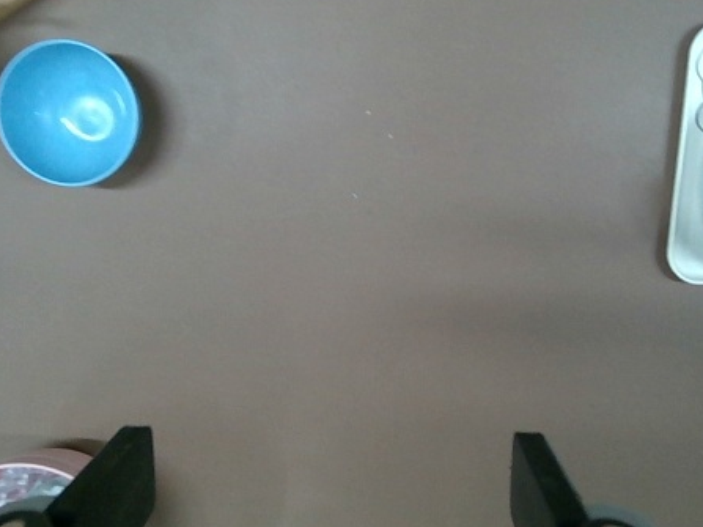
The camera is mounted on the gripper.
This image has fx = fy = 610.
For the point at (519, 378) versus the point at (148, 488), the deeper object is the point at (519, 378).
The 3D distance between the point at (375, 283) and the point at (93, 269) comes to 29.9 centimeters.
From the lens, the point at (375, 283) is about 64.5 centimeters away.
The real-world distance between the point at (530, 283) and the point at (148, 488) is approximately 54.2 centimeters.
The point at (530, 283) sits 63.9 centimeters from the camera.
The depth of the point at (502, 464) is 67.9 centimeters.
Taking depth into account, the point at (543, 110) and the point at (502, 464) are 38.6 centimeters apart.
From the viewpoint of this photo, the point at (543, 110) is 60.5 centimeters away.
